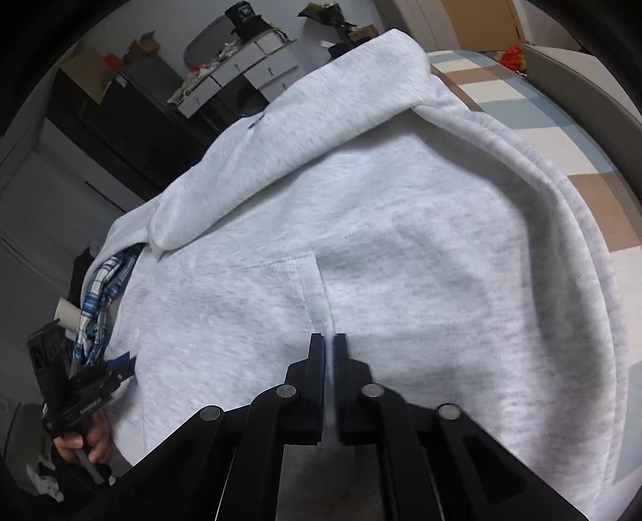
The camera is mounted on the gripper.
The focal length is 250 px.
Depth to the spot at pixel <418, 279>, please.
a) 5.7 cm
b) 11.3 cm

b

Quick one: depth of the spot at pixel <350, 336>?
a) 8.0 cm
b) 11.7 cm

b

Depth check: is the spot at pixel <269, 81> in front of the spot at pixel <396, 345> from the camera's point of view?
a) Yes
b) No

b

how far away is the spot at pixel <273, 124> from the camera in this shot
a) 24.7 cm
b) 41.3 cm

a

